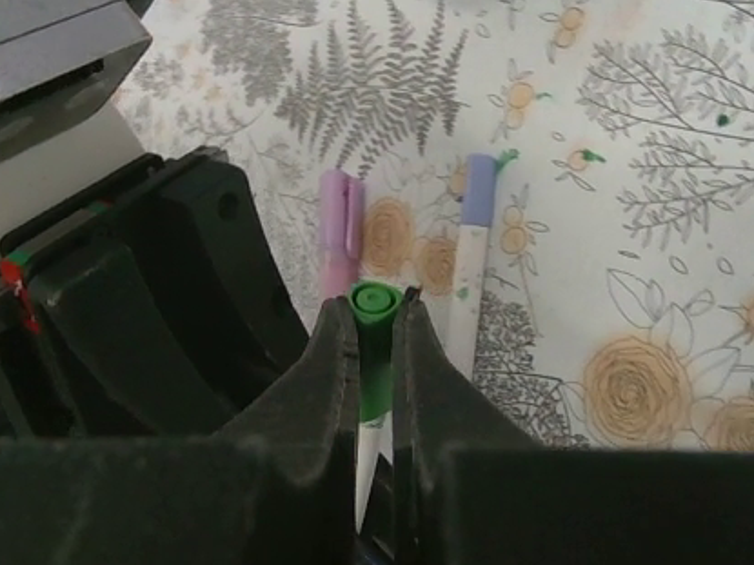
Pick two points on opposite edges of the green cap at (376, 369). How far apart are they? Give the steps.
True size ≈ 2.8 cm
Edges: (376, 282), (376, 418)
Apparent size = 418 − 282 = 136 px
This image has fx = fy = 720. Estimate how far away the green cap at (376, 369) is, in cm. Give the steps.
Distance from the camera = focal length × true size ÷ apparent size = 720 × 2.8 ÷ 136 = 14.8 cm
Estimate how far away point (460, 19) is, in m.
0.33
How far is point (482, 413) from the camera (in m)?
0.09
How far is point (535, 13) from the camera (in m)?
0.30
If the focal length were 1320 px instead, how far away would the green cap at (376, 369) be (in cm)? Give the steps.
Distance from the camera = focal length × true size ÷ apparent size = 1320 × 2.8 ÷ 136 = 27.2 cm
